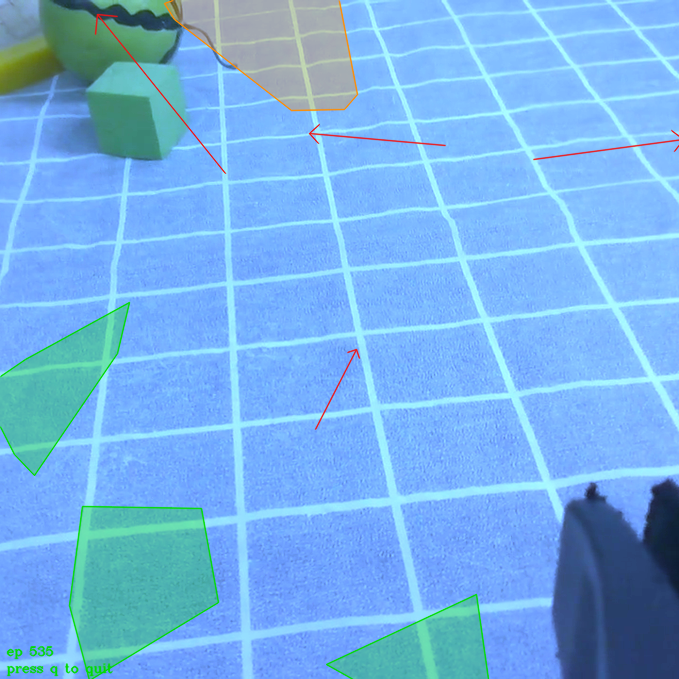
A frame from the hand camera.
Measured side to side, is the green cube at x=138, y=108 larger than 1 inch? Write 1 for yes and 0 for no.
1
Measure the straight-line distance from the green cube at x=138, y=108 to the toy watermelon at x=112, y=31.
roughly 2.7 inches
